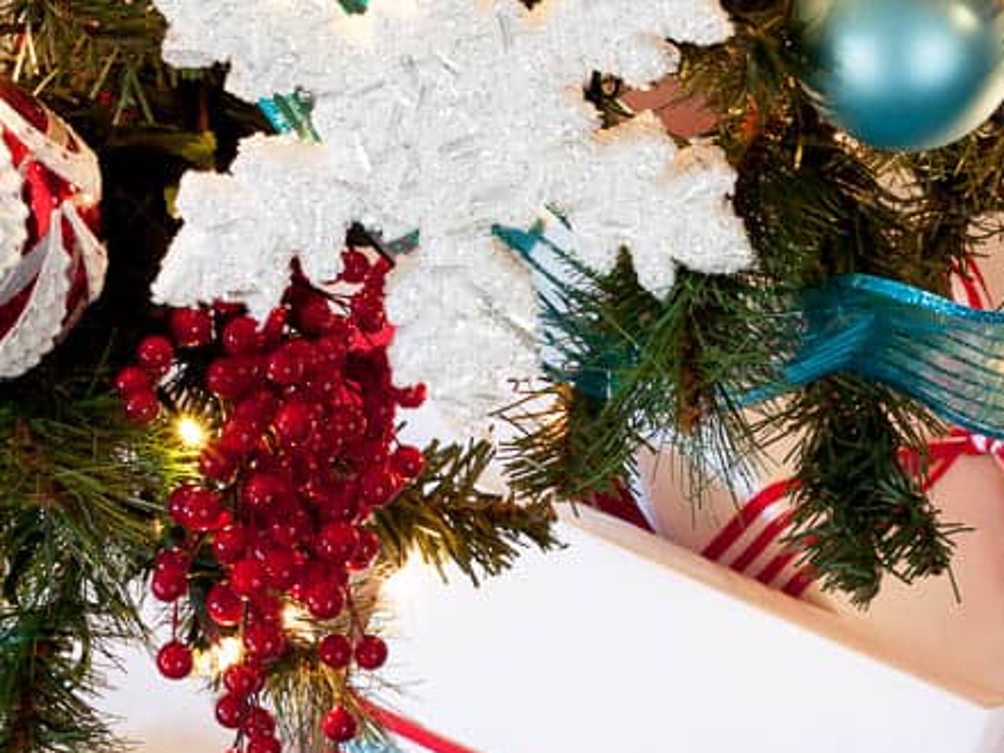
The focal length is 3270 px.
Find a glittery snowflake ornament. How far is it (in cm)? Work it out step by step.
Position in the image: (451, 108)
Edge pixels: (169, 62), (716, 149)
Size in the image = √((716 - 169)² + (149 - 62)²) = 554 px
True size ≈ 15.7 cm
Distance = focal length × true size / size in the image = 3270 × 15.7 / 554 = 92.7 cm
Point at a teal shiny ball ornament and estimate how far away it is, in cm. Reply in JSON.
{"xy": [904, 42], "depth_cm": 93.0}
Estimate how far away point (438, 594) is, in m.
1.250
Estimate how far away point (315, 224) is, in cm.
93.6
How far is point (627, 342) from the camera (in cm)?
101.0
